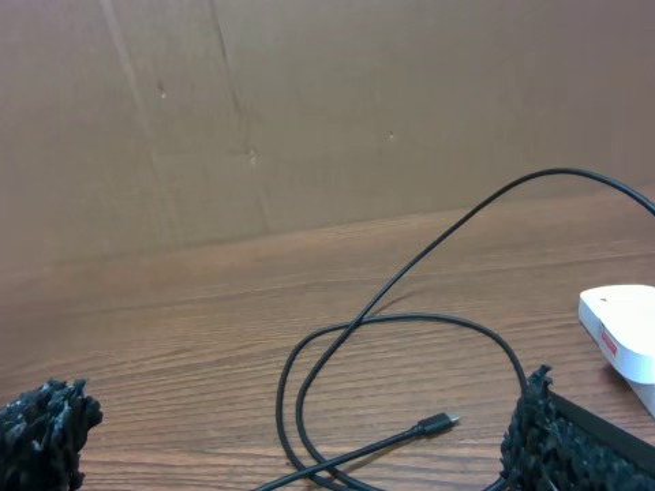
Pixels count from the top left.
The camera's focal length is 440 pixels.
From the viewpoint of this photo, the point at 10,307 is 59.5 cm away.
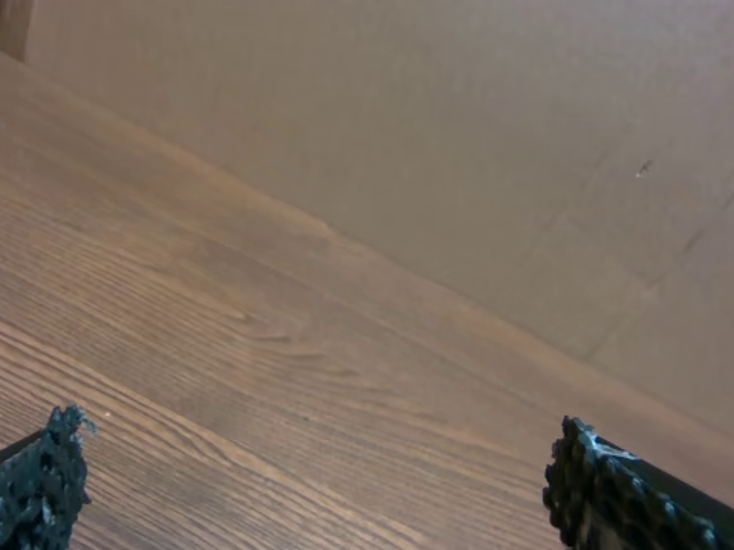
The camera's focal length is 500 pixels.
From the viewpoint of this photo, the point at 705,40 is 51.6 cm away.
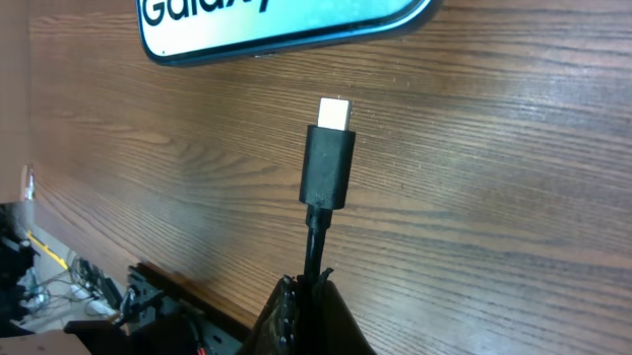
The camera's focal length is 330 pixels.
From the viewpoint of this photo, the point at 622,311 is 21.7 cm away.
